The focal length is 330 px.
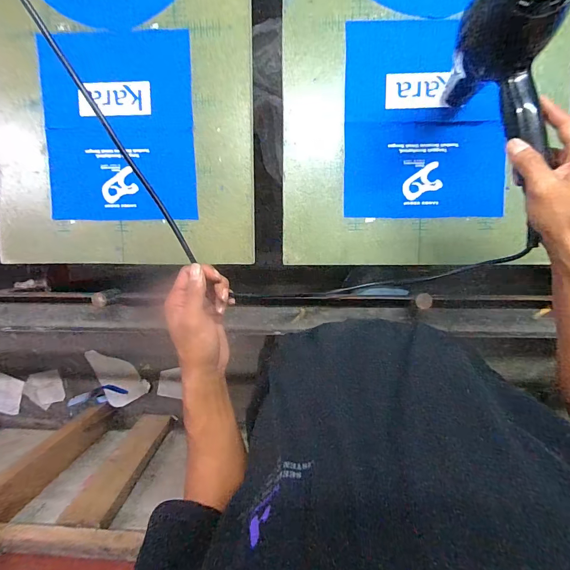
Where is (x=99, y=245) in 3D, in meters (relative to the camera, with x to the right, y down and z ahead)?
(-0.327, -0.070, 0.589)

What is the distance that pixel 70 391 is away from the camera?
1449 millimetres

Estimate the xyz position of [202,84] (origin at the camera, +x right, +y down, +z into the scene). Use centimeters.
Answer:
(-13.4, -32.6, 54.4)

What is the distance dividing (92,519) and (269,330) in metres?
0.811

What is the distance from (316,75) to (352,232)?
0.837 ft

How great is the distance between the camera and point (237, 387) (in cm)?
51.0

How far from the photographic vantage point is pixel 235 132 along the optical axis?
1.808ft

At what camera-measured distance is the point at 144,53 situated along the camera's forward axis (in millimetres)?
550

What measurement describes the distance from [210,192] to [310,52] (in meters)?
0.270

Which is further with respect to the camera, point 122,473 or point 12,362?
point 12,362

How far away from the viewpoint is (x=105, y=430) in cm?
133.3

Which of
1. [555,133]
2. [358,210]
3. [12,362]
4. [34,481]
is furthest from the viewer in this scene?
[12,362]

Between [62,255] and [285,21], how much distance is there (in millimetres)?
540

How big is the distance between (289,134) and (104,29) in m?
0.353

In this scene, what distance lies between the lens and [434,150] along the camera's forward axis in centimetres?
53.3

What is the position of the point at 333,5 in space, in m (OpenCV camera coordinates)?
(0.074, -0.430, 0.515)

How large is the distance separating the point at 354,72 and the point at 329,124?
85 millimetres

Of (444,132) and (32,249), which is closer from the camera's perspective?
(444,132)

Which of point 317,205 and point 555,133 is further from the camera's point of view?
point 317,205

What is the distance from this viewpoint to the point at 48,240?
0.585 metres

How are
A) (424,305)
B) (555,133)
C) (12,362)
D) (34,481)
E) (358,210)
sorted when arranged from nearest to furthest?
(555,133), (424,305), (358,210), (34,481), (12,362)

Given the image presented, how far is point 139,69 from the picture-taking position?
55.4 centimetres

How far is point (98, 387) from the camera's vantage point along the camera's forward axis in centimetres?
141.8
